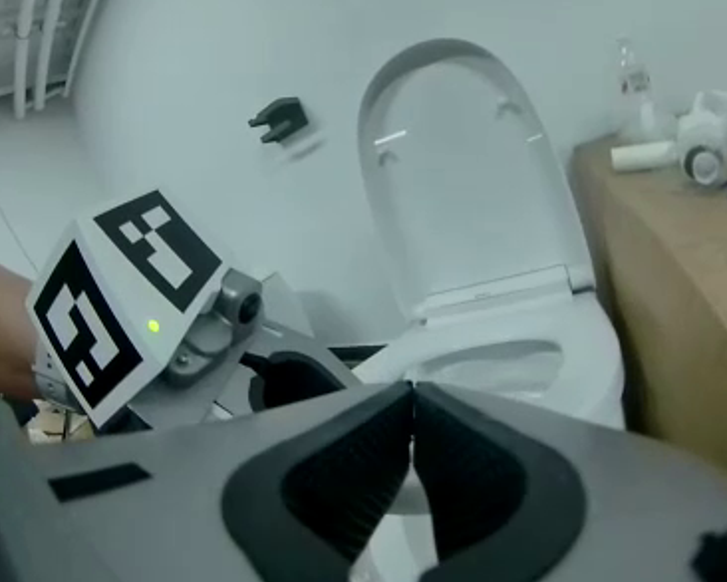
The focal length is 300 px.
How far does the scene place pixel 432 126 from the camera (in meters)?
0.498

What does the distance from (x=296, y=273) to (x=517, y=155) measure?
3.495 ft

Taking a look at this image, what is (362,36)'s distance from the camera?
2.158 feet

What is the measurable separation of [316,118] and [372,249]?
48.7 cm

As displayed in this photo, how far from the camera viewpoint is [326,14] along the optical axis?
659 millimetres

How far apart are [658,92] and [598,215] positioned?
1.417 ft

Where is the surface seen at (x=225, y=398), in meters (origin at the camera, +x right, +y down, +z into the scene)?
(-0.063, 0.050, 0.136)

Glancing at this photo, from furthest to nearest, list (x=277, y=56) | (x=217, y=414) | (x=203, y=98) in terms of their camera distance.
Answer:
1. (x=203, y=98)
2. (x=277, y=56)
3. (x=217, y=414)

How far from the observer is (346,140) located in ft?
2.853

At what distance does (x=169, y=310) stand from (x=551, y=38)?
840 mm

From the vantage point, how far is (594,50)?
0.413 metres

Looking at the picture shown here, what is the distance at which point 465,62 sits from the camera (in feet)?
1.362

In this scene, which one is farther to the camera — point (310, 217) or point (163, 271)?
point (310, 217)

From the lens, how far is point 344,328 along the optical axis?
1389 millimetres

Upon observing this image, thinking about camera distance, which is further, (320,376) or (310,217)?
(310,217)

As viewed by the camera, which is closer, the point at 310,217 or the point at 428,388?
the point at 428,388

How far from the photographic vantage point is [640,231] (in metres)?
0.232

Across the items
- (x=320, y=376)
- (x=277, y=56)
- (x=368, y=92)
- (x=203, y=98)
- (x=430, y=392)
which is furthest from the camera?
(x=203, y=98)

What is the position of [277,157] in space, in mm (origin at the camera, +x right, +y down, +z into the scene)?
(-335, -480, 1039)

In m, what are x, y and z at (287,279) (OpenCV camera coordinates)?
(-0.352, -0.050, 1.394)

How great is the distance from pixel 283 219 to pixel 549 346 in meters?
1.058

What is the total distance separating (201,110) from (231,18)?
412 millimetres

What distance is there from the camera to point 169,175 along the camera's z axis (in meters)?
1.444
